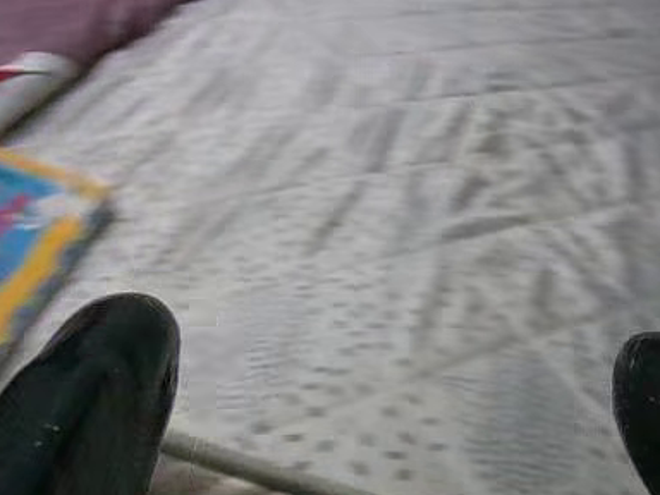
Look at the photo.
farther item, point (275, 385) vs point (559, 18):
Point (559, 18).
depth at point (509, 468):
14 inches.
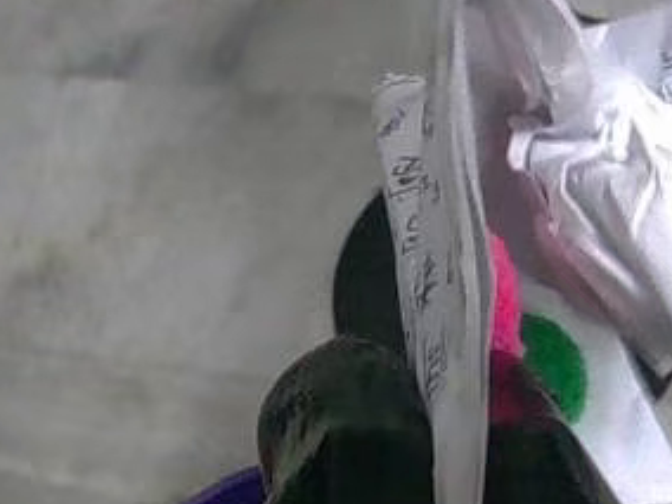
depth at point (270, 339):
32 inches.
